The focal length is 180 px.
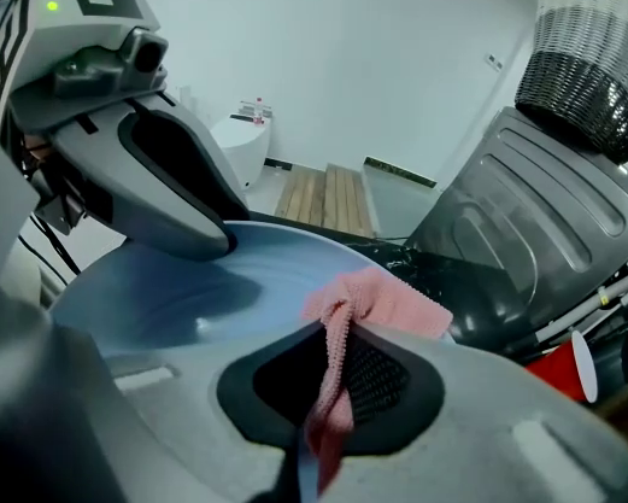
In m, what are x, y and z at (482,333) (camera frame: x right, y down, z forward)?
(0.174, 0.095, 0.140)

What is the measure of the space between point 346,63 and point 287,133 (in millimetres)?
808

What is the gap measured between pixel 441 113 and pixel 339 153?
3.583 ft

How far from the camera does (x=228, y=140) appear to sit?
1066mm

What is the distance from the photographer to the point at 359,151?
1.586 meters

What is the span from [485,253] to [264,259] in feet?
1.751

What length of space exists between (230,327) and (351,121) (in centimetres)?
178.0

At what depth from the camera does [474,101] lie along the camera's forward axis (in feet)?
3.188

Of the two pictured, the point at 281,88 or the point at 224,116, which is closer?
the point at 281,88

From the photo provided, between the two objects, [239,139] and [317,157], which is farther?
[317,157]

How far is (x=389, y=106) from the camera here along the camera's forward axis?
3.957 feet

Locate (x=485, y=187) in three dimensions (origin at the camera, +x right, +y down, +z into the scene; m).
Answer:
(0.481, -0.170, 0.361)

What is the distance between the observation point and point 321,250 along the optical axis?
122mm

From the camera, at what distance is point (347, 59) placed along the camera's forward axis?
950 millimetres

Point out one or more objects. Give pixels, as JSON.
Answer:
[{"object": "pink knitted cloth", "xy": [381, 302]}]

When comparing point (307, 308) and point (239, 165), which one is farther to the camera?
point (239, 165)

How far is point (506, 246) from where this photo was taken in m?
0.297

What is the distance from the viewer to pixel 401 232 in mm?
1153
